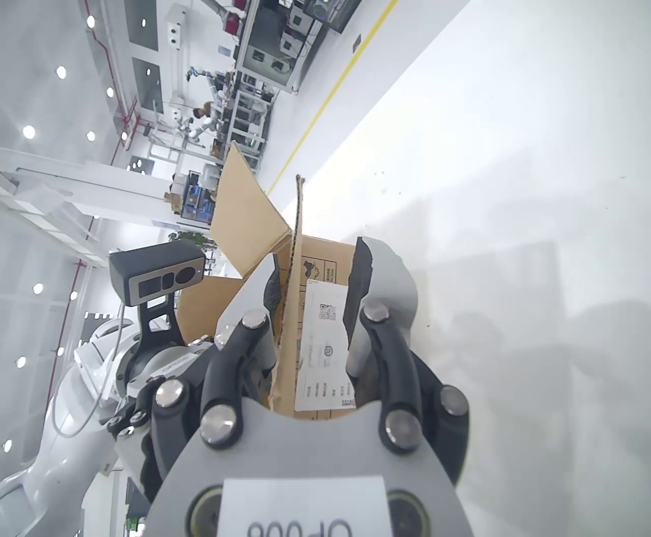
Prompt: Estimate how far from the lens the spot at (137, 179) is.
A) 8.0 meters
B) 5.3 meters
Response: B)

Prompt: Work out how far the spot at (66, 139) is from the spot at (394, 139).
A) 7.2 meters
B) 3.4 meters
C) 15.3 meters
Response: A)

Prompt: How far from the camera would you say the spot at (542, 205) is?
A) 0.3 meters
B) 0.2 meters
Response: B)

